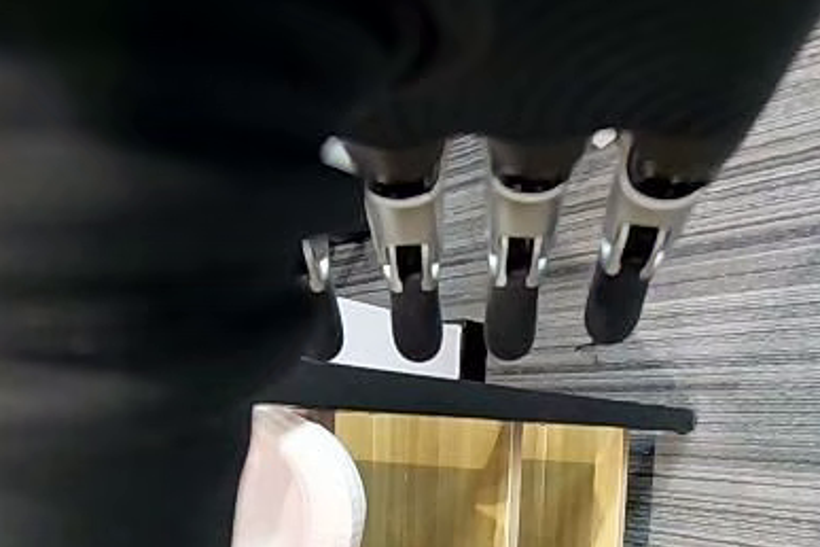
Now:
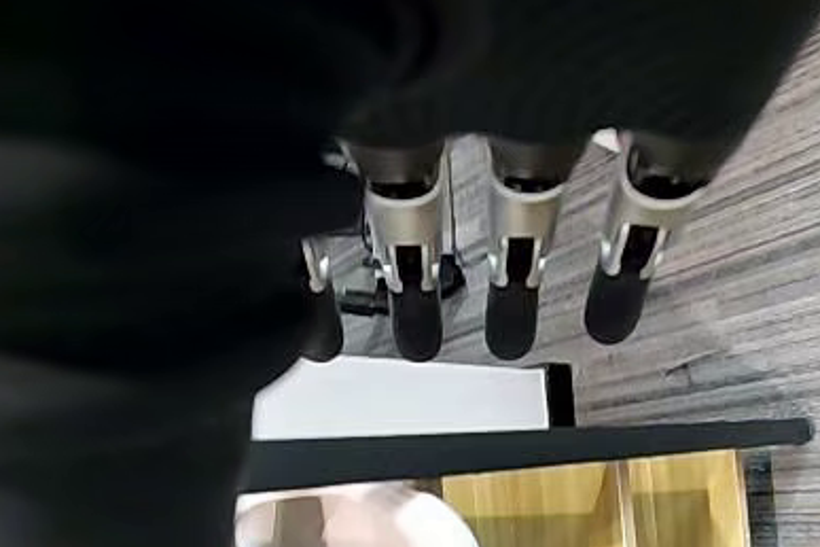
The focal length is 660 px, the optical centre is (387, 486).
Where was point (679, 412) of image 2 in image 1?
[580, 387]
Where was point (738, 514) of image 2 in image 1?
[618, 490]
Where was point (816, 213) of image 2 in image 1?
[730, 216]
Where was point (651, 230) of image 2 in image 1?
on the gripper
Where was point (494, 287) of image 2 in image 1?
on the gripper
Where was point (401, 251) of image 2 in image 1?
on the gripper
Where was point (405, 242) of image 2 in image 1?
on the gripper
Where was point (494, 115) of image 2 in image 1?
on the gripper
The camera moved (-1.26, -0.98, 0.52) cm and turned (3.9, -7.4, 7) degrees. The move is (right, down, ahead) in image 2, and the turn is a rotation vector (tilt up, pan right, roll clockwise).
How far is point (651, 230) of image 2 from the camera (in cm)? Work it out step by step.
In image 1: it moves with the camera, so can't triangulate
Estimated depth ≈ 13.4 cm
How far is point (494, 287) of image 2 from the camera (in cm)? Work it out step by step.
In image 1: it moves with the camera, so can't triangulate
Estimated depth ≈ 17.1 cm
